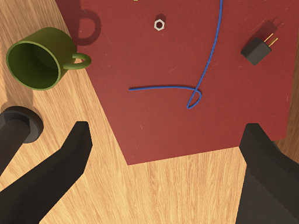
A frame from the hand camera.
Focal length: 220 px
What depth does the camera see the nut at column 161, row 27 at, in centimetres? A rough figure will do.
37 centimetres
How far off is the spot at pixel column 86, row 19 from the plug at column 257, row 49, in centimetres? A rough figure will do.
29 centimetres
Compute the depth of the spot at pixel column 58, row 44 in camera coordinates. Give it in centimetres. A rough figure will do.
34 centimetres
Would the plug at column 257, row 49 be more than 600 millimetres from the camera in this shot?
no
